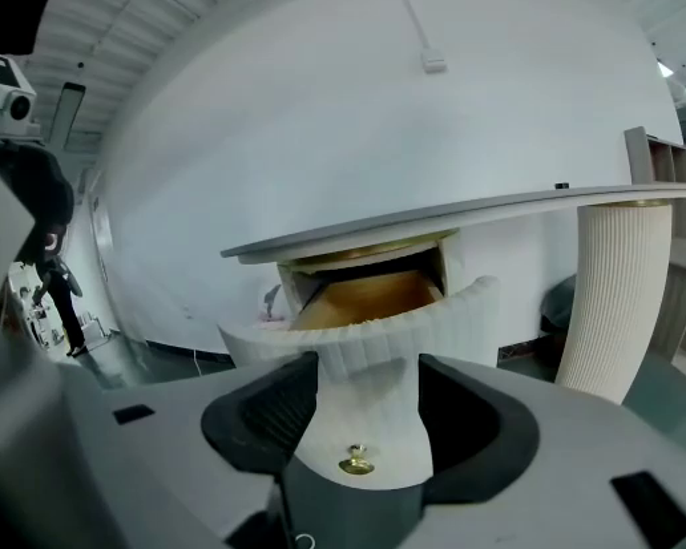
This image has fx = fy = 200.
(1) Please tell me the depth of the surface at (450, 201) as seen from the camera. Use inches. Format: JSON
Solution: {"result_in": 25.1}
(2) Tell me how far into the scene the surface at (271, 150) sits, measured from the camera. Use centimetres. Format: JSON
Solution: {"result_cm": 75.1}
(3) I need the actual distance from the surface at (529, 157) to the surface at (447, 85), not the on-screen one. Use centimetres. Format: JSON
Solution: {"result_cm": 42.3}
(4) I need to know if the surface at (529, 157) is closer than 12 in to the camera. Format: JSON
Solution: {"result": false}
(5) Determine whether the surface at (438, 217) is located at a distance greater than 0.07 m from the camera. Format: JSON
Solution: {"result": true}
